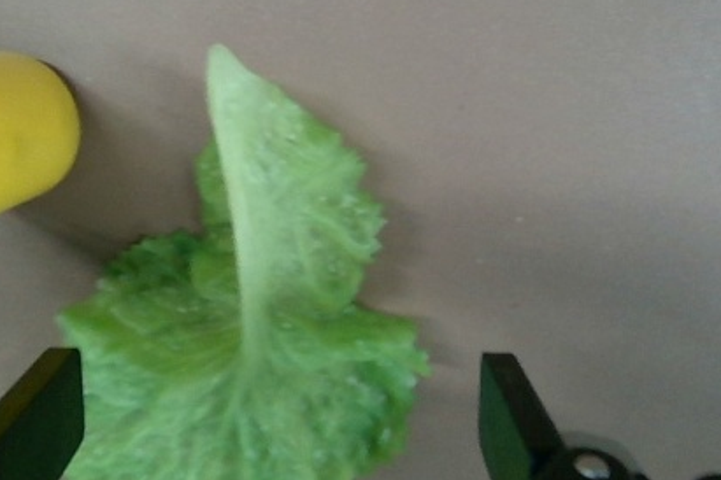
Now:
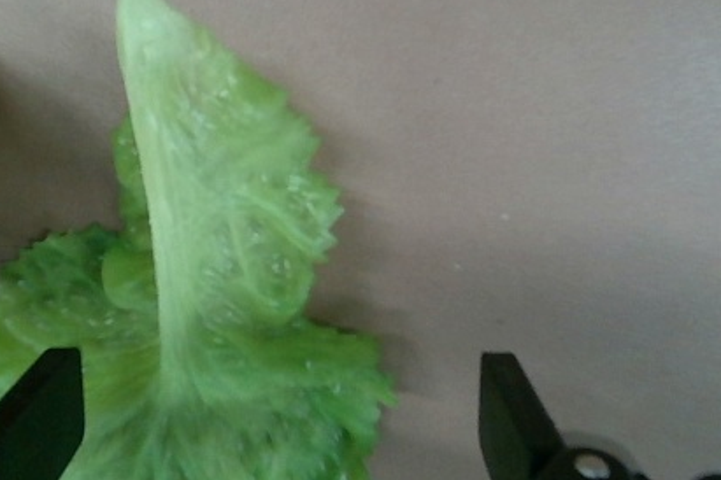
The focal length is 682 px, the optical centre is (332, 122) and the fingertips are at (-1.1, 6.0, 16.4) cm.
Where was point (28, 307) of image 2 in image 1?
[129, 297]
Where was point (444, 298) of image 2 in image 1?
[469, 287]
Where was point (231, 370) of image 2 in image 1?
[297, 348]
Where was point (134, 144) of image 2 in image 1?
[217, 171]
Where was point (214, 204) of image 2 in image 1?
[284, 220]
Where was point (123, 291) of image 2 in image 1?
[209, 286]
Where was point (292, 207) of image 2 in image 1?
[345, 220]
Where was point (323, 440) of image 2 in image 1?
[370, 402]
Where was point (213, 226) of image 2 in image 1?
[283, 237]
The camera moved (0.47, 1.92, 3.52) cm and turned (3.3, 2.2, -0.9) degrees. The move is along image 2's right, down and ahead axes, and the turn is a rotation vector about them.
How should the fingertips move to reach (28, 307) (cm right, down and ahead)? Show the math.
Match in image 1: (129, 297)
Lens distortion: small
With the camera's turn undone = (129, 297) rotated by (-3.3, -2.2, 0.9) degrees = (93, 338)
Shift in x = 93 − 28 = 65 px
Pixels from centre = 93 − 332 = -239 px
Depth = (focal length × move right − pixels from centre × move ahead) ÷ shift = (682 × 0.47 − (-239) × 3.52) ÷ 65 = (320.54 − (-841.28)) ÷ 65 = 1161.82 ÷ 65 = 17.9 cm
Right of the camera = (x − centre x) × depth ÷ focal length = (28 − 332) × 17.9 ÷ 682 = -8.0 cm
Down from the camera = (y − centre y) × depth ÷ focal length = (307 − 122) × 17.9 ÷ 682 = 4.9 cm
Offset = (right, down, depth) − fingertips = (-8.0, 4.9, 17.9) − (-1.1, 6.0, 16.4) = (-6.9, -1.1, 1.5) cm
Would closing now pinch that exact spot? no
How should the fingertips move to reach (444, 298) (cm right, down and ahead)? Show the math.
Match in image 1: (469, 287)
Lens distortion: small
With the camera's turn undone = (469, 287) rotated by (-3.3, -2.2, 0.9) degrees = (441, 330)
Shift in y = 330 − 298 = 32 px
Pixels from centre = 330 − 122 = 208 px
Depth = (focal length × move down − pixels from centre × move ahead) ÷ shift = (682 × 1.92 − 208 × 3.52) ÷ 32 = (1309.44 − 732.16) ÷ 32 = 577.28 ÷ 32 = 18.0 cm
Right of the camera = (x − centre x) × depth ÷ focal length = (444 − 332) × 18.0 ÷ 682 = 3.0 cm
Down from the camera = (y − centre y) × depth ÷ focal length = (298 − 122) × 18.0 ÷ 682 = 4.6 cm
Offset = (right, down, depth) − fingertips = (3.0, 4.6, 18.0) − (-1.1, 6.0, 16.4) = (4.1, -1.4, 1.6) cm
Would closing now pinch that exact spot? no
